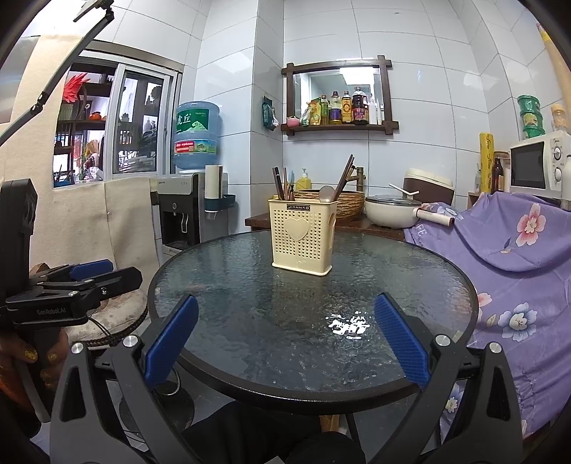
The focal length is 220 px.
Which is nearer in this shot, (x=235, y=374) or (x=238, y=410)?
(x=235, y=374)

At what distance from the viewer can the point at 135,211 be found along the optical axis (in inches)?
40.14

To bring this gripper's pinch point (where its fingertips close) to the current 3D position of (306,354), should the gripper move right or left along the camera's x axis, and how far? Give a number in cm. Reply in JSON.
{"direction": "right", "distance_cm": 2.5}

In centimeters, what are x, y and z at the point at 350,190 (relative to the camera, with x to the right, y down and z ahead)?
(41.3, -25.2, 134.6)

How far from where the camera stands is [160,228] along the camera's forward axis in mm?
1176

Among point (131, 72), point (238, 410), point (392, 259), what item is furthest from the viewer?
point (131, 72)

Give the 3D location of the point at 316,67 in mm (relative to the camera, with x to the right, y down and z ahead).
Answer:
(213, -1137, 1214)

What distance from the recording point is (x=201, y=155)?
3.528ft

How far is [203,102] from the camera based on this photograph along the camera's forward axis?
99.3cm

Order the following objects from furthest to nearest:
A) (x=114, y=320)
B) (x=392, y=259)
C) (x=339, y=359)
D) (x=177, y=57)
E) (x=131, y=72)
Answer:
(x=177, y=57), (x=131, y=72), (x=392, y=259), (x=114, y=320), (x=339, y=359)

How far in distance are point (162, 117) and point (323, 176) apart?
1.135 metres

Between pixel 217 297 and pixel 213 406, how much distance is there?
0.759 metres

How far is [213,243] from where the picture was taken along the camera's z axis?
2.321 ft

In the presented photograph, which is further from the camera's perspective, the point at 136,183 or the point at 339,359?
the point at 136,183

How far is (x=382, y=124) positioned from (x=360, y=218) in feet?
1.971

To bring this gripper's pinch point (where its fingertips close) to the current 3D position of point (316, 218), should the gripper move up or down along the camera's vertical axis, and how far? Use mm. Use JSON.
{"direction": "up", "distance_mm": 61}

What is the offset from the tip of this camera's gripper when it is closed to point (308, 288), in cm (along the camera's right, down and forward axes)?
(4.3, 7.5, 27.9)

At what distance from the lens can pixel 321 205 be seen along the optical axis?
1.404 ft

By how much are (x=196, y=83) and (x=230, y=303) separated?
155.7 centimetres

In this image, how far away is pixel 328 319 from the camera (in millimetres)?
308

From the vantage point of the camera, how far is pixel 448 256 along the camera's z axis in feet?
2.190

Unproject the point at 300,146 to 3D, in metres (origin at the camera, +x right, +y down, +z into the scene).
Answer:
(0.104, -0.580, 1.437)

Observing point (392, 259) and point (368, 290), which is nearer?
point (368, 290)

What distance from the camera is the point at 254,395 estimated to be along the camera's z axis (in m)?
0.171

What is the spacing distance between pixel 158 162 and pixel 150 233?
1.432 feet

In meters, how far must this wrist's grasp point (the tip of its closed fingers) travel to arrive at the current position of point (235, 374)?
0.151

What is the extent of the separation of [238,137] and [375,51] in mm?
1149
